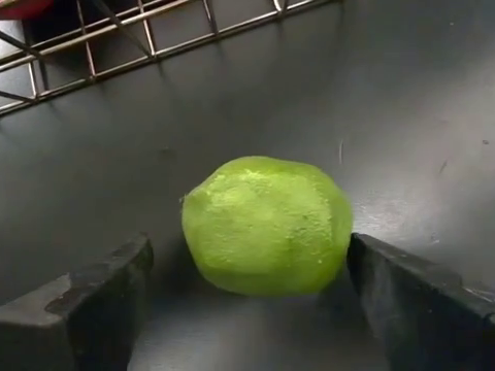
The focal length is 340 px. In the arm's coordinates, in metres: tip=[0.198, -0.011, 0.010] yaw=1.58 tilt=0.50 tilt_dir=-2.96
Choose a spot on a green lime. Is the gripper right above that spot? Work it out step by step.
Green lime: at (265, 224)
Going straight down, the gripper lands at: (252, 247)
Error right in the image ~ 0.003 m
Error up in the image ~ 0.007 m
Image right, in the arm's axes = (cos(yaw), sin(yaw)) = (cos(1.58), sin(1.58)) = (-0.009, 1.000)
Image up, in the arm's axes = (-sin(yaw), cos(yaw)) = (-1.000, -0.009)
Move = error right * image right + error up * image up = 0.003 * (-0.009, 1.000) + 0.007 * (-1.000, -0.009) = (-0.007, 0.003) m
Goal = tip + move = (0.198, -0.011) + (-0.007, 0.003) = (0.191, -0.008) m
Length of the move = sqrt((-0.007)**2 + 0.003**2) = 0.008 m
Lined up (within 0.02 m)? 0.008 < 0.02, so yes
